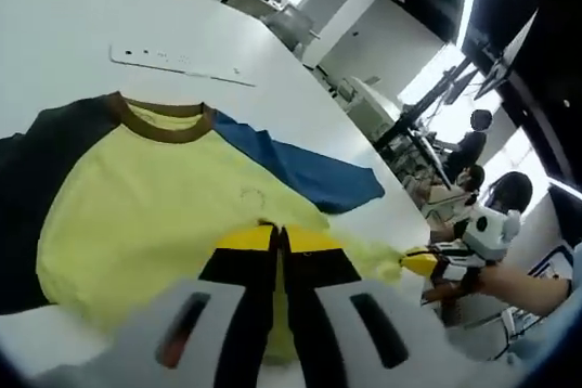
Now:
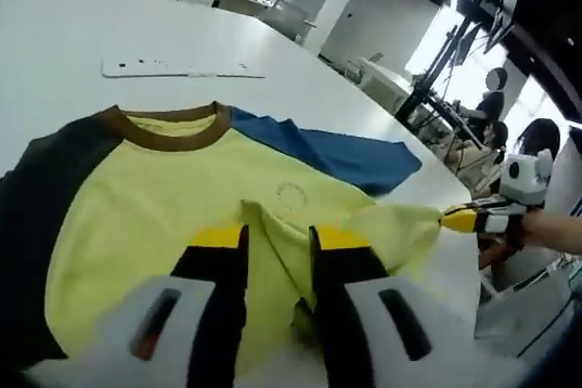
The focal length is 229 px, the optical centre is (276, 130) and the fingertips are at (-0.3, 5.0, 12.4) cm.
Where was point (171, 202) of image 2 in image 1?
[153, 185]
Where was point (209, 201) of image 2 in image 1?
[185, 190]
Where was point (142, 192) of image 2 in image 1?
[130, 173]
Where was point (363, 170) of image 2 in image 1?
[323, 189]
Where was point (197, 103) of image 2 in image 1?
[187, 101]
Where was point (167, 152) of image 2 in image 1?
[155, 141]
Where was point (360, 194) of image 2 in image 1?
[314, 210]
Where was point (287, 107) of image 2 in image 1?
[268, 119]
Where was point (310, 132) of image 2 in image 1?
[282, 145]
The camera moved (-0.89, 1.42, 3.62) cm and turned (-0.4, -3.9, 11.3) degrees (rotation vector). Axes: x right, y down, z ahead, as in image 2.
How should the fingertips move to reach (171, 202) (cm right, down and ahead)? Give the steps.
In image 1: (153, 185)
Lens distortion: too large to triangulate
Estimated depth: about 15.1 cm
Right of the camera: about -7.7 cm
Down from the camera: about 5.3 cm
Offset = (right, down, depth) - fingertips = (-7.7, 5.3, 15.1) - (-0.3, 5.0, 12.4) = (-7.4, 0.3, 2.7) cm
Between the fingers? no
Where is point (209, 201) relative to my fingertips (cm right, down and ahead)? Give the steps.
In image 1: (185, 190)
Lens distortion: small
With the camera's turn undone = (185, 190) rotated by (0.4, 3.9, -11.3) degrees = (216, 202)
Parallax in x = 216 - 209 = 7 px, too small to triangulate
Estimated depth: about 16.8 cm
Right of the camera: about -5.2 cm
Down from the camera: about 5.5 cm
Offset = (right, down, depth) - fingertips = (-5.2, 5.5, 16.8) - (-0.3, 5.0, 12.4) = (-4.9, 0.5, 4.4) cm
Between the fingers? no
